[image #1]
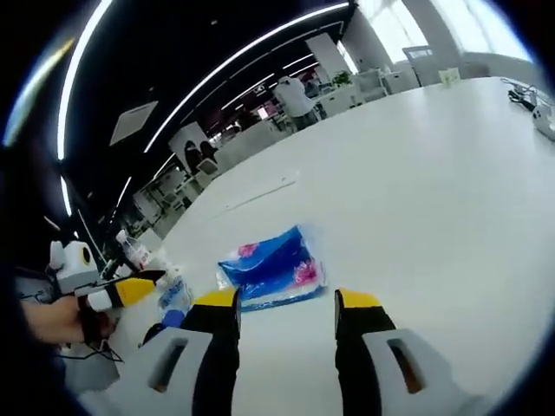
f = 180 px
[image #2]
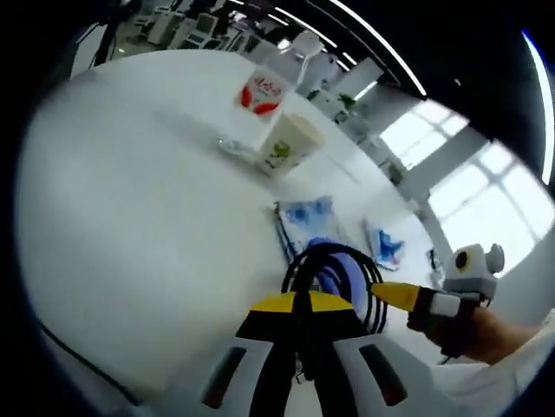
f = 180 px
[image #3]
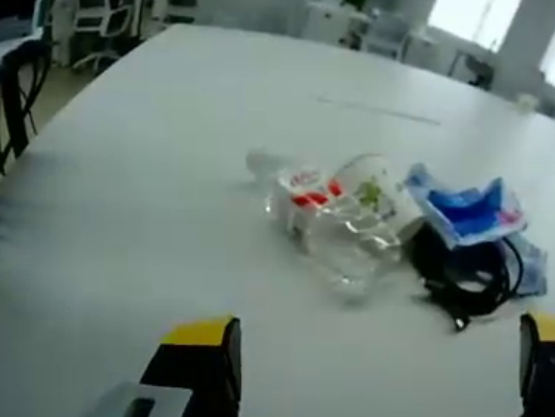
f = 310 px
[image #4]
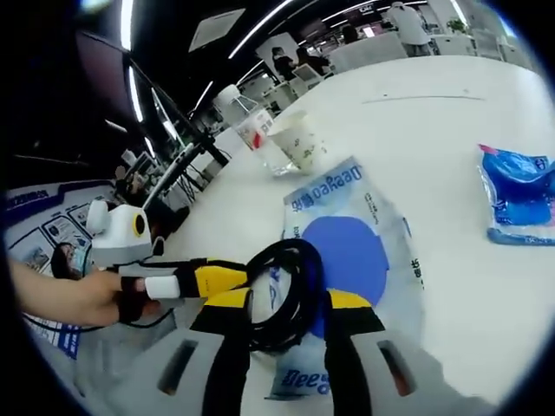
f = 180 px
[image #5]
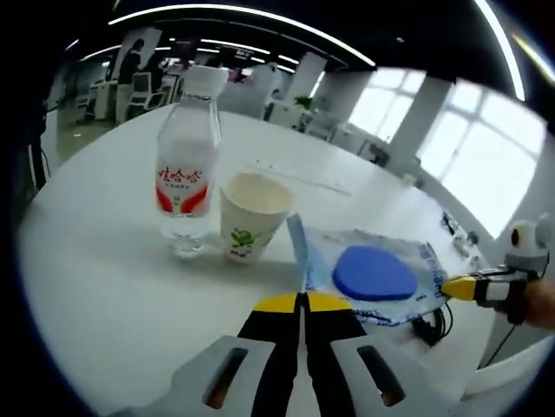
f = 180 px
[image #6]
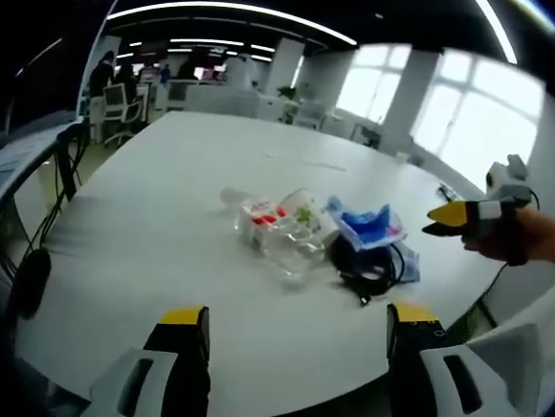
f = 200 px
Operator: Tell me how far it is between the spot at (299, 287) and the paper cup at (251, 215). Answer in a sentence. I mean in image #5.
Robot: A string stretched from the spot at (299, 287) to the paper cup at (251, 215) would measure 10.6 cm.
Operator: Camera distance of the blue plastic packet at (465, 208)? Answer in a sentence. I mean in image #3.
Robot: From the look of it, the blue plastic packet at (465, 208) is 27.9 cm from the camera.
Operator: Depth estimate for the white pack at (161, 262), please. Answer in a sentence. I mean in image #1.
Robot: The distance between the lens and the white pack at (161, 262) is 31.9 cm.
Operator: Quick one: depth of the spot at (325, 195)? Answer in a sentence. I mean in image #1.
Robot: From the look of it, the spot at (325, 195) is 30.3 cm from the camera.
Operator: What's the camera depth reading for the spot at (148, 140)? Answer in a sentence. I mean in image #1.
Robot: The depth of the spot at (148, 140) is 364.4 cm.
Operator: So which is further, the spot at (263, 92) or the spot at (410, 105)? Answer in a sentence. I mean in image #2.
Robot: Between the spot at (263, 92) and the spot at (410, 105), the more distant from the lens is the spot at (410, 105).
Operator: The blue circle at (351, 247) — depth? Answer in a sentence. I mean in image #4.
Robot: The distance between the camera and the blue circle at (351, 247) comes out to 13.9 cm.
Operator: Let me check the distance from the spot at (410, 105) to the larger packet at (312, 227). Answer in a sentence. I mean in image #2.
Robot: As the crow flies, the spot at (410, 105) to the larger packet at (312, 227) is 520.4 cm.
